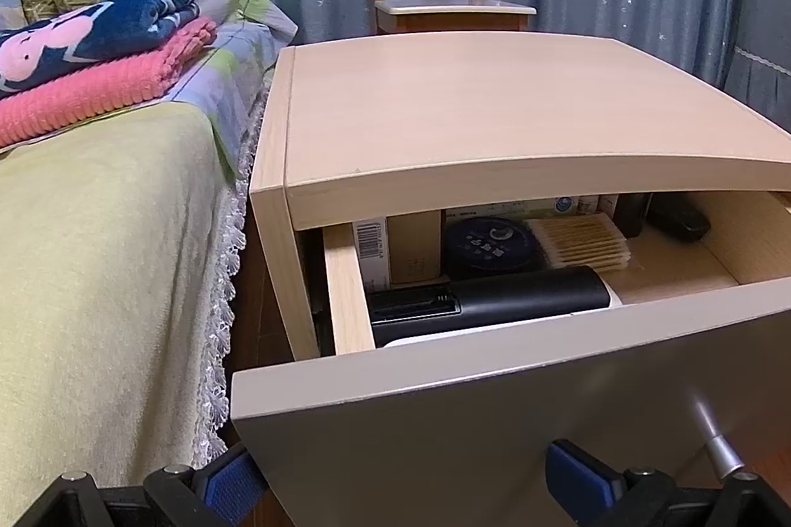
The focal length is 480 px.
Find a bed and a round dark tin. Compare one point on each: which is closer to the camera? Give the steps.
Bed: at (28, 299), depth ~ 25.4 cm
Round dark tin: at (493, 245), depth ~ 32.6 cm
Compare the depths: 25.4 < 32.6
Answer: bed
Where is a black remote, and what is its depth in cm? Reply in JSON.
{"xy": [487, 299], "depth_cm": 26.9}
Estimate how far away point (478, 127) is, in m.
0.23
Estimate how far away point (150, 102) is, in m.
0.57
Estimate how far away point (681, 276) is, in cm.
33.8
